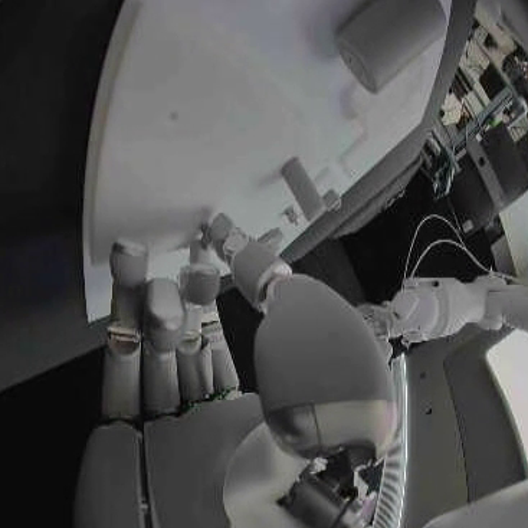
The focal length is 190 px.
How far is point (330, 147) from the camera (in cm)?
15.9
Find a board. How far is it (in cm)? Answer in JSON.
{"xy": [219, 84], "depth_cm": 6.0}
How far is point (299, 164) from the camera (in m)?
0.125
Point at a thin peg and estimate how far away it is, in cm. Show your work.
Pixel: (298, 179)
Edge pixels: (287, 161), (317, 215)
Apparent span = √((317 - 287)² + (215 - 161)²) = 62 px
Actual span ≈ 3.8 cm
Depth = focal length · actual span / apparent span = 190 · 3.8 / 62 = 11.6 cm
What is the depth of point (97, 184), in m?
0.062
